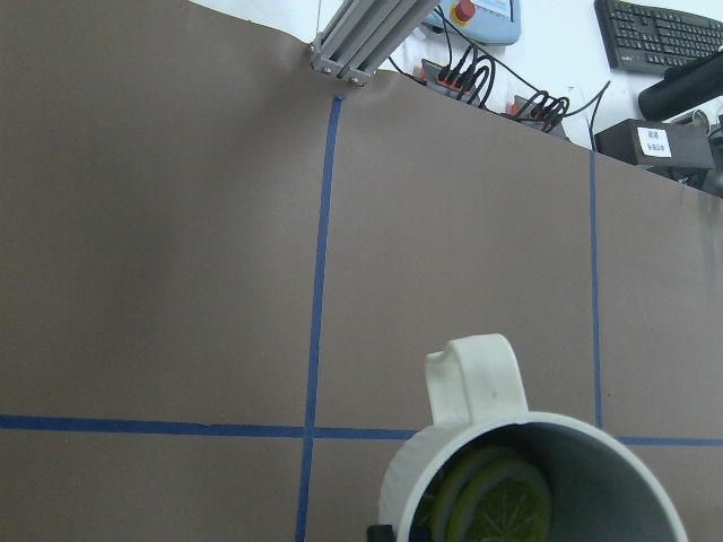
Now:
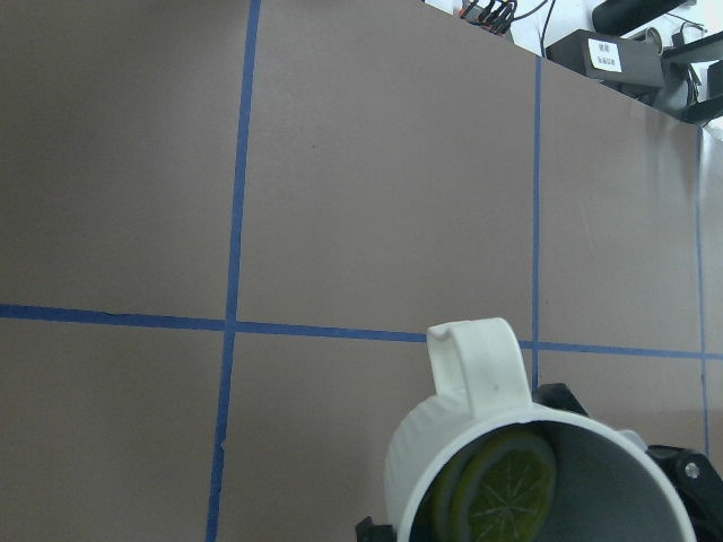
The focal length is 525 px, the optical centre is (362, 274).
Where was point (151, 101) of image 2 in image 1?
[242, 222]
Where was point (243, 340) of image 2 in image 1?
[321, 446]
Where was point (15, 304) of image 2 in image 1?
[119, 419]
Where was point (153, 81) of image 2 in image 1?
[243, 204]
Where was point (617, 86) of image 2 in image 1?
[667, 171]
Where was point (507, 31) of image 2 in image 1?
[559, 124]
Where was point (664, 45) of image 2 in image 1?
[711, 126]
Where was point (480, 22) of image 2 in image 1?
[533, 117]
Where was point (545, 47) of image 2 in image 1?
[593, 136]
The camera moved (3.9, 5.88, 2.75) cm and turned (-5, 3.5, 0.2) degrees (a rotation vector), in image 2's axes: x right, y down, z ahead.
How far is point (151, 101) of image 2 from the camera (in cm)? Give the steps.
Same point in image 1: (242, 222)
Lens distortion: small
Corrected for the turn = (242, 222) rotated by (5, -3.5, -0.2) degrees = (206, 174)
Parallax in y = 174 - 101 = 73 px
Pixels from centre = 174 - 274 = -100 px
Depth = (focal length * move down - pixels from centre * move ahead) / parallax = (525 * 5.88 - (-100) * 2.75) / 73 = (3087 - (-275)) / 73 = 3362 / 73 = 46.1 cm
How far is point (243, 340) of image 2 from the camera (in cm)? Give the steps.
Same point in image 1: (321, 446)
Lens distortion: small
Corrected for the turn = (321, 446) rotated by (5, -3.5, -0.2) degrees = (290, 398)
Parallax in y = 398 - 340 = 58 px
Pixels from centre = 398 - 274 = 124 px
Depth = (focal length * move down - pixels from centre * move ahead) / parallax = (525 * 5.88 - 124 * 2.75) / 58 = (3087 - 341) / 58 = 2746 / 58 = 47.3 cm
